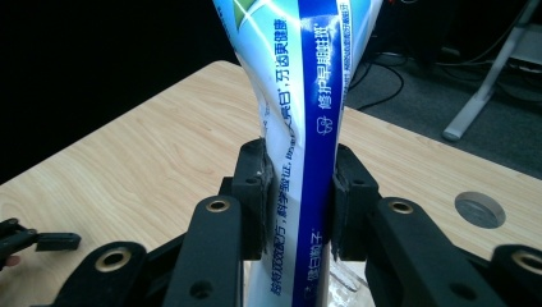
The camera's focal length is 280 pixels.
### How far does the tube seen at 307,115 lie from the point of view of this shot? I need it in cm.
about 7.7 centimeters

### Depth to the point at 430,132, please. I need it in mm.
about 1303 millimeters

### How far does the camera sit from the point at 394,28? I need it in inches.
about 65.7 inches

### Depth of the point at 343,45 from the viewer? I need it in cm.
about 7.4 centimeters

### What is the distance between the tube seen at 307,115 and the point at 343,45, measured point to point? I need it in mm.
about 21 millimeters

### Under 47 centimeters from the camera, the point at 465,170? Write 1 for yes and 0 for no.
1

